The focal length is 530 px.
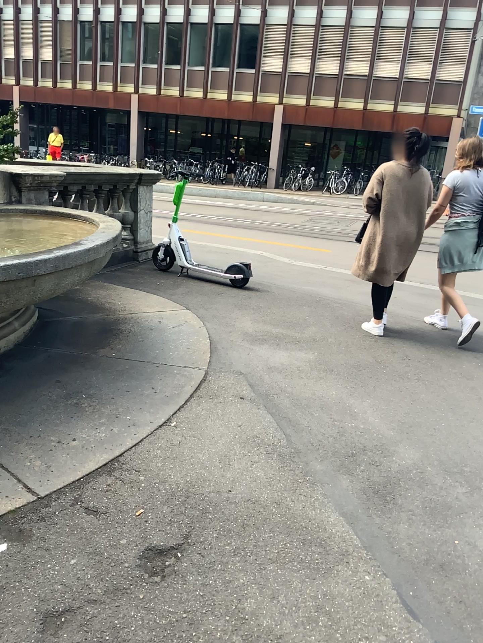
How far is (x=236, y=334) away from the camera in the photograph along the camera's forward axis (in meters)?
4.28

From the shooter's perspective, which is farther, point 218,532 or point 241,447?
point 241,447

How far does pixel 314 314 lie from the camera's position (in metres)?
4.98

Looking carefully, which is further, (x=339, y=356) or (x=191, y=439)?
(x=339, y=356)

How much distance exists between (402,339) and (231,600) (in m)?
3.16

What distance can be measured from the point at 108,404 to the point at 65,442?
17.1 inches

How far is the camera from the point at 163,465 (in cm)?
249

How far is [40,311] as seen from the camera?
429 centimetres

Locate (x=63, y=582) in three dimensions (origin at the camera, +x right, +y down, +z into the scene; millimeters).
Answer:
(-593, 897, 1786)

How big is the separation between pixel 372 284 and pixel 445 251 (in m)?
0.65

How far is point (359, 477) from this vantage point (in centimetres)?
253

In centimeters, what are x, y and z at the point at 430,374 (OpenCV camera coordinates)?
(135, 43, 382)

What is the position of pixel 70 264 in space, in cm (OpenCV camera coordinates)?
(-95, -28, 299)

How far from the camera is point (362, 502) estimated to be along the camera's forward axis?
2346mm

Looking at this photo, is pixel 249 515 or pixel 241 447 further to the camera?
pixel 241 447

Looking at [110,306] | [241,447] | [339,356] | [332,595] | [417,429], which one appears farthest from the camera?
[110,306]

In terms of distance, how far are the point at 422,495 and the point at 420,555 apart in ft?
1.33

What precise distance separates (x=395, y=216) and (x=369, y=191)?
0.28 metres

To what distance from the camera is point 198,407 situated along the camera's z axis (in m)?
3.08

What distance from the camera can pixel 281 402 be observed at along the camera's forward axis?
322 cm

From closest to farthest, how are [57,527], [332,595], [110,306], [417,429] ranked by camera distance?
[332,595]
[57,527]
[417,429]
[110,306]

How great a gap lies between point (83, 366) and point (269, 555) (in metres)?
1.90

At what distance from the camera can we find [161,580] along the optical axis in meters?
1.84
